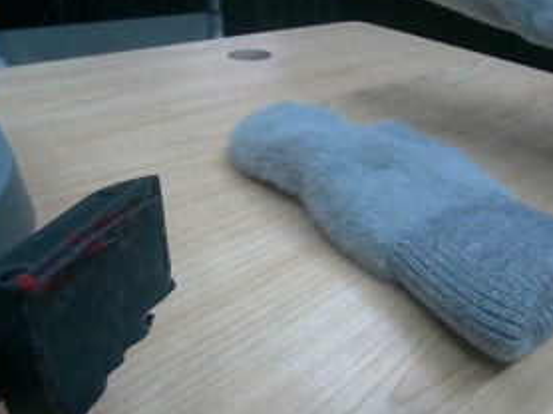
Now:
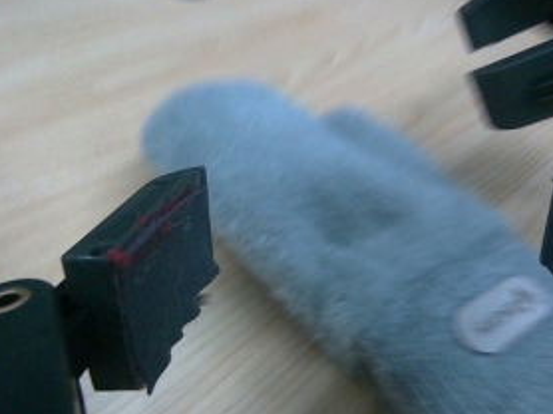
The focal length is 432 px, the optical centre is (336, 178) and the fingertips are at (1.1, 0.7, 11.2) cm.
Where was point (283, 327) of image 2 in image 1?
[329, 247]
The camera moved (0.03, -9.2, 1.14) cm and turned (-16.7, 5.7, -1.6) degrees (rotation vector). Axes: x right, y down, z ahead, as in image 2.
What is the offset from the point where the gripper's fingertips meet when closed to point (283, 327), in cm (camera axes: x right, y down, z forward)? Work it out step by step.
Same point in image 1: (329, 247)
Lens distortion: small
Corrected for the turn = (329, 247) rotated by (16.7, -5.7, 1.6) degrees = (285, 119)
Shift in y = 119 - 327 = -208 px
Pixels from centre = 119 - 178 = -59 px
Depth = (focal length × move down - pixels from centre × move ahead) / shift = (432 × (-9.2) - (-59) × 1.14) / (-208) = (-3974.4 - (-67.26)) / (-208) = -3907.14 / (-208) = 18.8 cm
Right of the camera = (x - centre x) × depth / focal length = (283 - 336) × 18.8 / 432 = -2.3 cm
Down from the camera = (y - centre y) × depth / focal length = (327 - 178) × 18.8 / 432 = 6.5 cm
From the fingertips = (right, down, depth) - fingertips = (-2.3, 6.5, 18.8) - (1.1, 0.7, 11.2) = (-3.4, 5.8, 7.6) cm
Between the fingers? no
